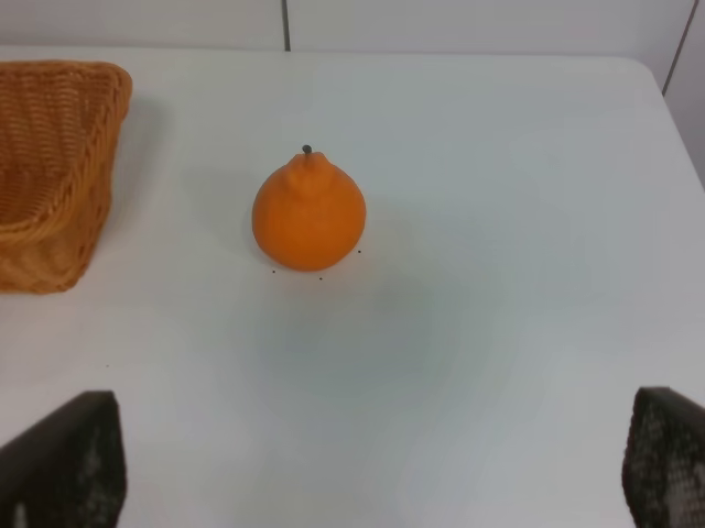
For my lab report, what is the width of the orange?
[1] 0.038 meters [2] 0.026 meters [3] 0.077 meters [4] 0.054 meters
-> [3] 0.077 meters
